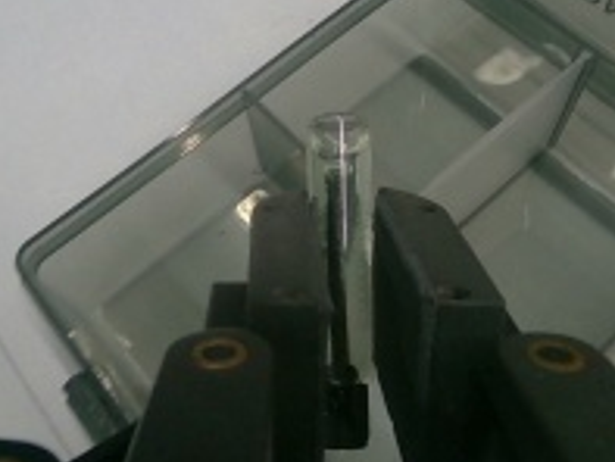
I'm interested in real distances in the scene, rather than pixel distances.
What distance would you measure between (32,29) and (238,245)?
10.9 centimetres

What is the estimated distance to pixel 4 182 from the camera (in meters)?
0.198

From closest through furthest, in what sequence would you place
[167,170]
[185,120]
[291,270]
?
[291,270] → [167,170] → [185,120]

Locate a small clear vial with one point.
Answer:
[338, 173]

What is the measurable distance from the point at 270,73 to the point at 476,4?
0.061m

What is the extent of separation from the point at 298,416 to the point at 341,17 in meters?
0.117

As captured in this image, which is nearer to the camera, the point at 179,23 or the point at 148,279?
the point at 148,279

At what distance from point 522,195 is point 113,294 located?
0.113 metres

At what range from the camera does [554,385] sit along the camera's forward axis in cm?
6.8

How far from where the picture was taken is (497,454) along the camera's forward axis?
0.073 meters

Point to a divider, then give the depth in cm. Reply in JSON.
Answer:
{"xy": [507, 138], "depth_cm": 15.6}

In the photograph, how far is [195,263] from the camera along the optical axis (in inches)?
7.17

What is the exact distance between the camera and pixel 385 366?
89 mm

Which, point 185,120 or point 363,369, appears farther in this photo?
point 185,120

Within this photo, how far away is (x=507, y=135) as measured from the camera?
0.153m

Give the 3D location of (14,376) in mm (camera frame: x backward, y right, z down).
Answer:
(-174, -77, 38)

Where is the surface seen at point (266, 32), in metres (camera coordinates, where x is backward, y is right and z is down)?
(-0.214, -0.013, -0.063)

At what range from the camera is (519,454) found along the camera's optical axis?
66 mm

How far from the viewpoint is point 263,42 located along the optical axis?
213 millimetres
